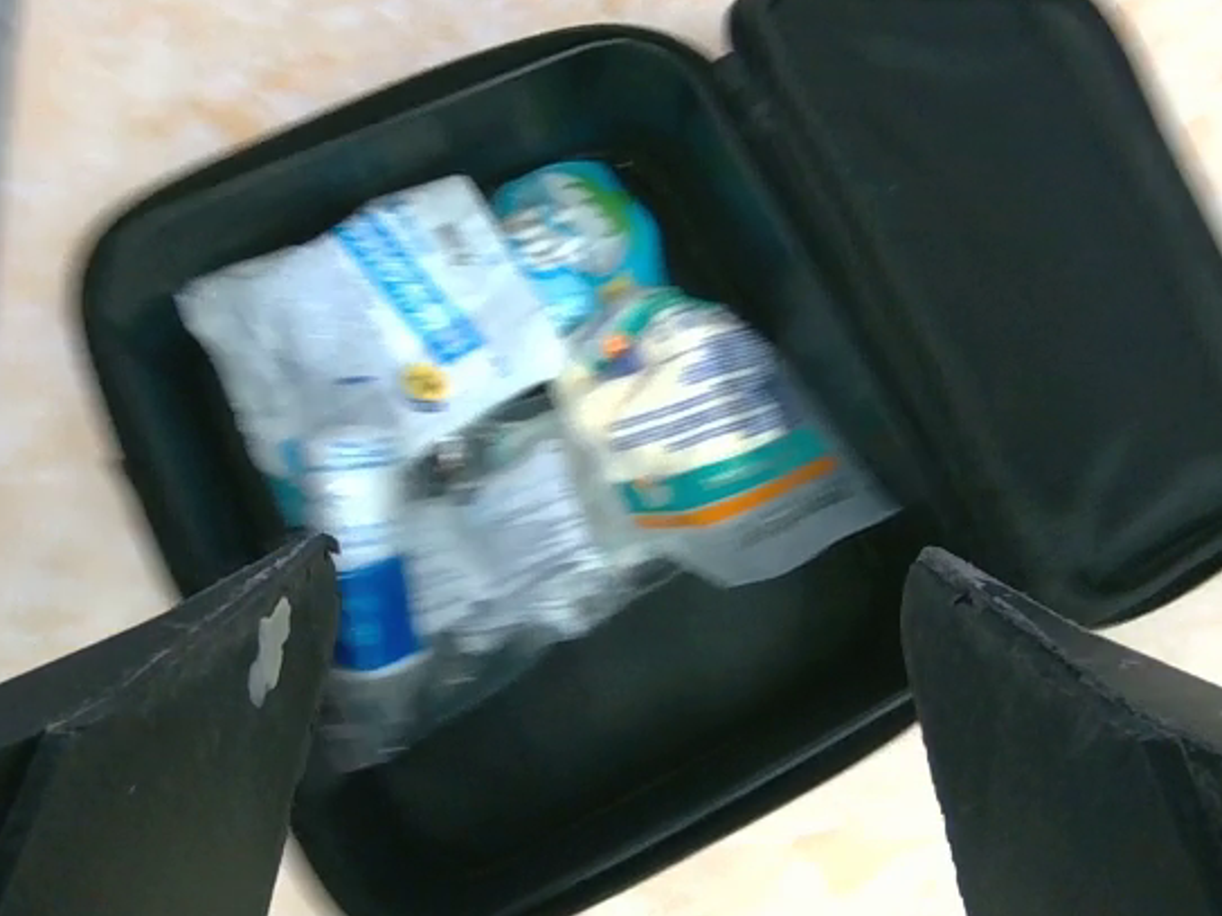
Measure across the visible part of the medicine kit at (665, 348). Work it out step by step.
True span ≈ 25.7 cm
Endpoints: (513, 44), (868, 752)
Span in pixels = √((868 − 513)² + (752 − 44)²) = 792 px
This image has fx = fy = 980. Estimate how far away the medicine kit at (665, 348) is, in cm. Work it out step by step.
Distance = focal length × true span ÷ span in pixels = 980 × 25.7 ÷ 792 = 31.8 cm
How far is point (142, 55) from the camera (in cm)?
41.6
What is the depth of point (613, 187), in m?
0.396
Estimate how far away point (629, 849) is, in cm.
27.9
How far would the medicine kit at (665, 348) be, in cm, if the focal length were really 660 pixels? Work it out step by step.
Distance = focal length × true span ÷ span in pixels = 660 × 25.7 ÷ 792 = 21.4 cm
